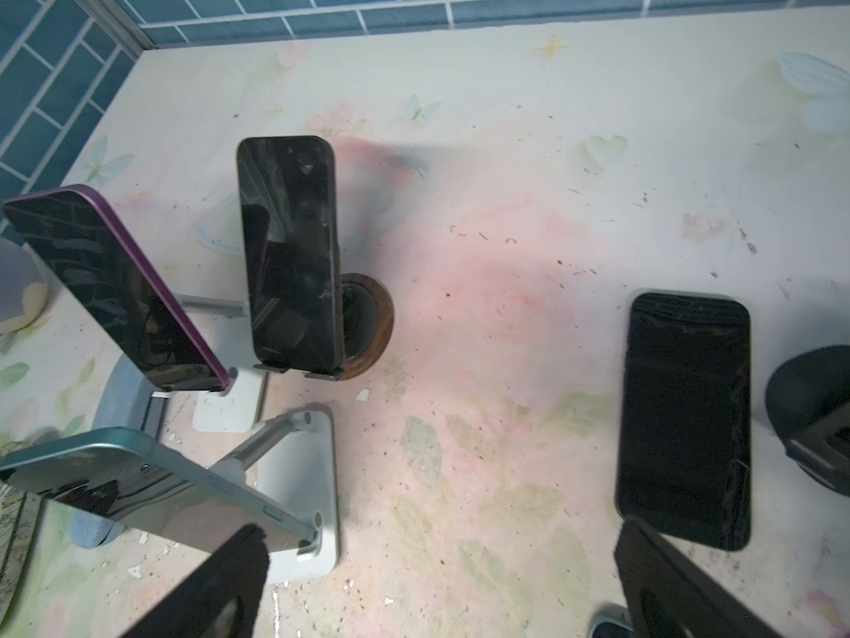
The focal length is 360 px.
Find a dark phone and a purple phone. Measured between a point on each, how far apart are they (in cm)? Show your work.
Dark phone: pixel (683, 442), depth ≈ 22.9 cm
Purple phone: pixel (67, 222), depth ≈ 20.3 cm
Offset in the image plane ≈ 38.6 cm
Depth offset = 22.9 - 20.3 = 2.6 cm
Distance = √(offset in the image plane² + depth offset²) = √(38.6² + 2.6²) = 38.7 cm
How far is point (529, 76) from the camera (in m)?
0.368
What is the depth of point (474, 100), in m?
0.376
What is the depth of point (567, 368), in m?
0.267
